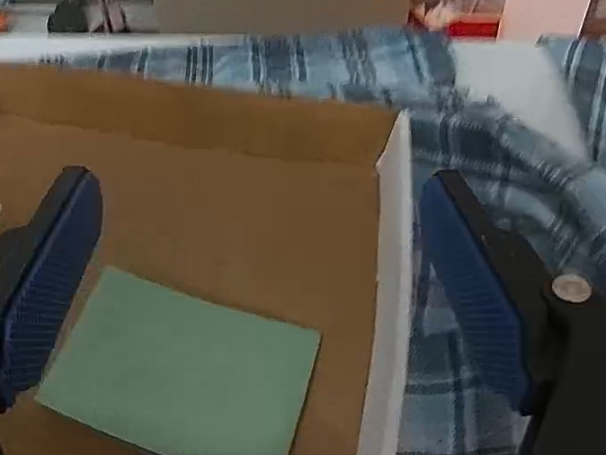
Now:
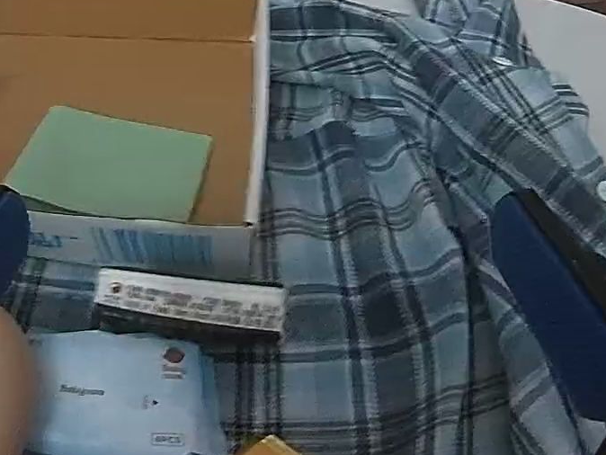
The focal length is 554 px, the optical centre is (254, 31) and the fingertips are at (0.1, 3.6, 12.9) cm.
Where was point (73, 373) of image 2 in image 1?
out of view
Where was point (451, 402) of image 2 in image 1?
out of view
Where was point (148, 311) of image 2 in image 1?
out of view
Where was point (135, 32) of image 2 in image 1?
[222, 142]
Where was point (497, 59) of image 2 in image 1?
out of view
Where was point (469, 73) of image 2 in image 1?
out of view
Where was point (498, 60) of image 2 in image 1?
out of view
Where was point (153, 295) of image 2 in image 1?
out of view
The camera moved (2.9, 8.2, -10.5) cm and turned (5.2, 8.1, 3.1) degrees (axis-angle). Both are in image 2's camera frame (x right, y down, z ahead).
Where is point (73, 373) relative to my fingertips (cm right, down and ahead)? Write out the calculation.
In image 1: out of view, so can't triangulate
Depth ≈ 14.9 cm
Right of the camera ≈ -5.9 cm
Down from the camera ≈ 11.2 cm
Offset = (right, down, depth) - fingertips = (-5.9, 11.2, 14.9) - (0.1, 3.6, 12.9) = (-6.0, 7.6, 2.0) cm
Between the fingers? no
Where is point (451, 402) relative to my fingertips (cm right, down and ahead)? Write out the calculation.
In image 1: out of view, so can't triangulate
Depth ≈ 14.9 cm
Right of the camera ≈ 6.7 cm
Down from the camera ≈ 12.7 cm
Offset = (right, down, depth) - fingertips = (6.7, 12.7, 14.9) - (0.1, 3.6, 12.9) = (6.6, 9.1, 2.0) cm
Between the fingers? no
